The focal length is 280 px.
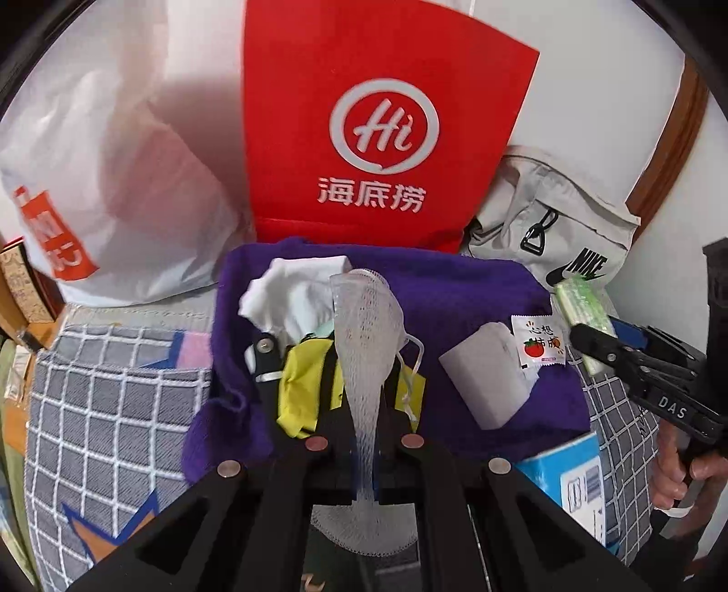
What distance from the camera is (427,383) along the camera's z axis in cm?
23.6

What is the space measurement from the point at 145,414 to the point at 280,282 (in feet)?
0.541

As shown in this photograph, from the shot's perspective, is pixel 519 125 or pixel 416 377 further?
pixel 519 125

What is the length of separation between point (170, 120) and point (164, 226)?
7.02 inches

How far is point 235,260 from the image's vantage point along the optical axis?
234 millimetres

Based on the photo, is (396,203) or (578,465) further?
(396,203)

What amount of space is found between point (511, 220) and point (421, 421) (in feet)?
0.818

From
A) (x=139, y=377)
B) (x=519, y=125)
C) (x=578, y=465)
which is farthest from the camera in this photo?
(x=519, y=125)

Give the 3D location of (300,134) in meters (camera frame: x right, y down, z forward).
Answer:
(-0.046, -0.142, 0.182)

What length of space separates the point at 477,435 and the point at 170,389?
0.881 ft

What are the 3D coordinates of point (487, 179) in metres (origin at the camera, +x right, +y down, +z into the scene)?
(0.122, -0.130, 0.223)

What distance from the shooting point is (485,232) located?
1.036 ft

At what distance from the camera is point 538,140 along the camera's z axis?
0.289 metres

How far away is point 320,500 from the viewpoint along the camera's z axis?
63 millimetres

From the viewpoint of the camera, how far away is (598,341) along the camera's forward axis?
13.4 cm

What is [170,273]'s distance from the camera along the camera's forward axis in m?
0.207

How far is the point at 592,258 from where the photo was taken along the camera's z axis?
286 mm
